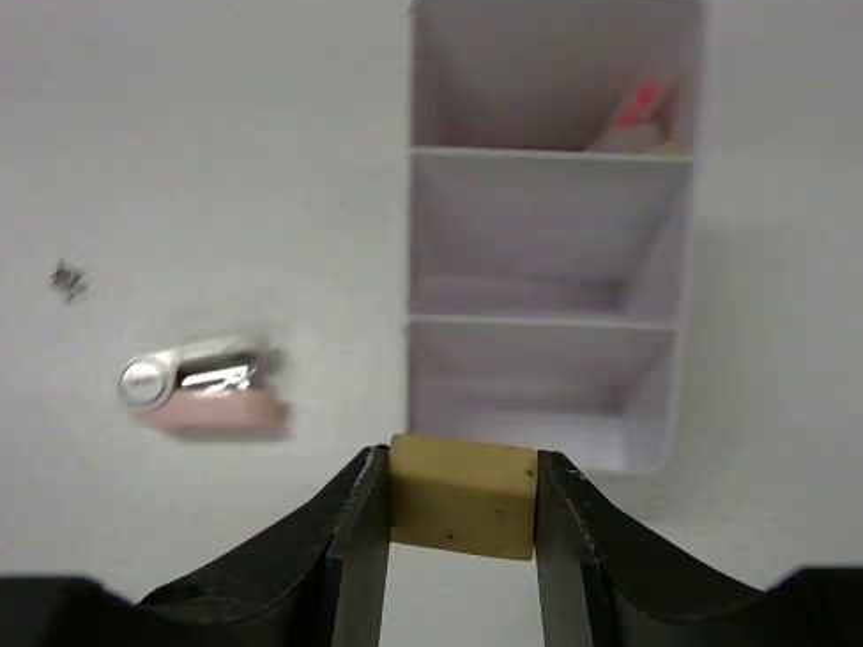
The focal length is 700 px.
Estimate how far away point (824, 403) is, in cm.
31.4
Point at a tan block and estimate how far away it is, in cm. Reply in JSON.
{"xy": [465, 501], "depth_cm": 13.9}
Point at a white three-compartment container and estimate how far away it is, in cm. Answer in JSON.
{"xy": [679, 303], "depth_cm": 23.3}
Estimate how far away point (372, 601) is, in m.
0.118
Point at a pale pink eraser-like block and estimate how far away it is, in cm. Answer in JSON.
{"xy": [207, 403], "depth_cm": 29.8}
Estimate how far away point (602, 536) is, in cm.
9.4
